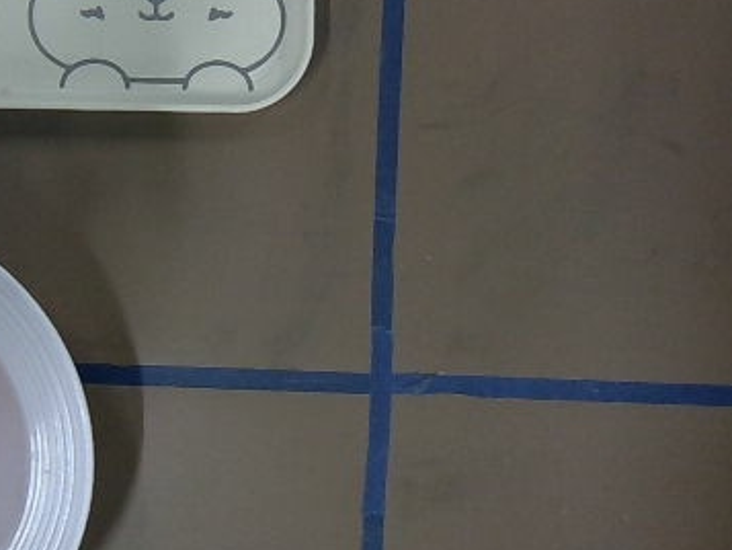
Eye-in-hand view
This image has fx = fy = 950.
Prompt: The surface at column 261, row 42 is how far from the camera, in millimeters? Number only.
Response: 431

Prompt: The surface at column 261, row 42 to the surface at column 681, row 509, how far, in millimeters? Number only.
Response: 296

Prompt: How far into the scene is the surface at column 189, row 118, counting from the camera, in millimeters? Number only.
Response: 433

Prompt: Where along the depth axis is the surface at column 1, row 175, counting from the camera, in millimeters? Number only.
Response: 429

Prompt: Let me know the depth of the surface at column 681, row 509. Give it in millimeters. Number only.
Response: 470

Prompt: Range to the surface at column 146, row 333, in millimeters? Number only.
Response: 441

